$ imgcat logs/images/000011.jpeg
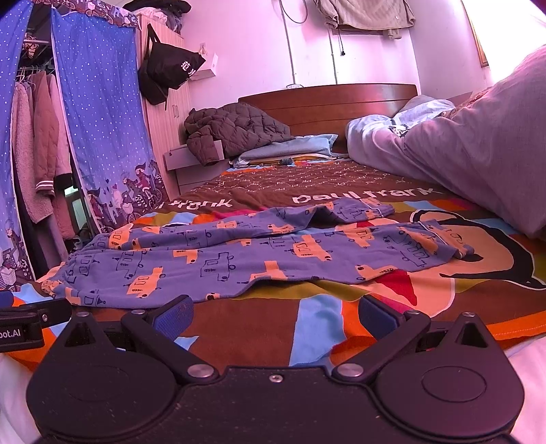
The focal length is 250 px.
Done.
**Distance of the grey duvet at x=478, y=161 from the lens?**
34.4 centimeters.

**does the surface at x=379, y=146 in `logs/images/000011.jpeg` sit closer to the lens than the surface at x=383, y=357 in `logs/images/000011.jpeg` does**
No.

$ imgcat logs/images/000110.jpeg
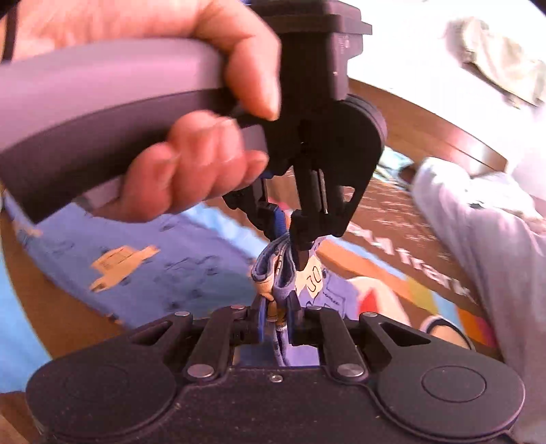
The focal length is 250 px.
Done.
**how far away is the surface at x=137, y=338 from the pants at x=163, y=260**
20.4 centimeters.

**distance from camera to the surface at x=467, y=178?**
112.6 centimeters.

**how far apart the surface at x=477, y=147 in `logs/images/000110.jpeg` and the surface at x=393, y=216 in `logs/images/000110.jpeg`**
135.4 centimeters.

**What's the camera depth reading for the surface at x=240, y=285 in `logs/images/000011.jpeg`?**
28.1 centimeters.

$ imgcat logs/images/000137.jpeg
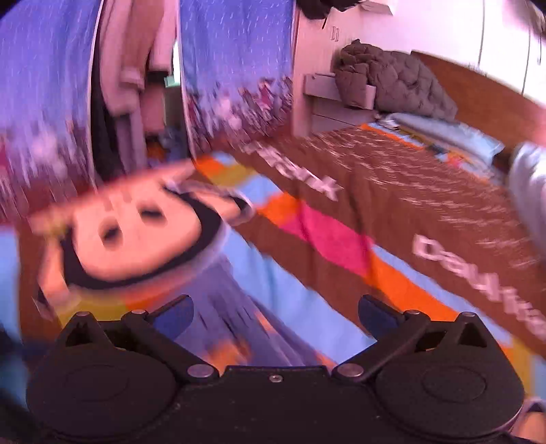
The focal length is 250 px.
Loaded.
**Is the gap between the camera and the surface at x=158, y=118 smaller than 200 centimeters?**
Yes.

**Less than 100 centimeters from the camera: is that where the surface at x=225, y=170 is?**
Yes.

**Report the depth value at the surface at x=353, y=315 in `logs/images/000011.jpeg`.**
20.0 centimeters.

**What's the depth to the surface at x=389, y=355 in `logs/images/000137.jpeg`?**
6.1 centimeters.

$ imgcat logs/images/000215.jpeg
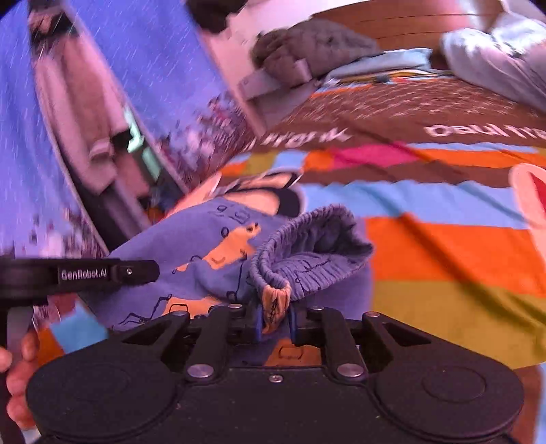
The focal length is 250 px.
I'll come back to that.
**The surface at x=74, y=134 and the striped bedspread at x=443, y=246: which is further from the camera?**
The surface at x=74, y=134.

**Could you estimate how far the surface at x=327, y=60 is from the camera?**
112.3 centimeters.

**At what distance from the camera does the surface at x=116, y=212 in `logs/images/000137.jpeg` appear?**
32.6 centimeters.

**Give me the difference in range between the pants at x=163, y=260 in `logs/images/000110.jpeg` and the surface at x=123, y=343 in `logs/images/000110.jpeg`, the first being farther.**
19.5 centimeters.

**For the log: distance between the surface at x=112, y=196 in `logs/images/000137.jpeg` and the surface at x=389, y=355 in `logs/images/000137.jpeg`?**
42.5 centimeters.

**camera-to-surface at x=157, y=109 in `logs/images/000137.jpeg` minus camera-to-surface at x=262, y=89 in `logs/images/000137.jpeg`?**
-13.0 centimeters.

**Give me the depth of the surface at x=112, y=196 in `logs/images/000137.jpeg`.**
34.9 centimeters.

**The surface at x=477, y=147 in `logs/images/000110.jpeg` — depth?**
131.7 centimeters.

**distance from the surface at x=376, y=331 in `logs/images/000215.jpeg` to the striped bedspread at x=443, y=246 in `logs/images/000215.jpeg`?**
16.2 centimeters.

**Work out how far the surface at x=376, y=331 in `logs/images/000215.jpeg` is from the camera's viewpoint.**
7.6 centimeters.

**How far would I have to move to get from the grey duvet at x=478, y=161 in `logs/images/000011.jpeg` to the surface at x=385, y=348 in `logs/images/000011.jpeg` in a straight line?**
46.8 centimeters.

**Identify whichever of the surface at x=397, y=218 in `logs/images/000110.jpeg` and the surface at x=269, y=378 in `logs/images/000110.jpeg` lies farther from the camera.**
The surface at x=397, y=218 in `logs/images/000110.jpeg`.

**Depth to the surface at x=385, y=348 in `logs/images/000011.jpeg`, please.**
6.5 centimeters.

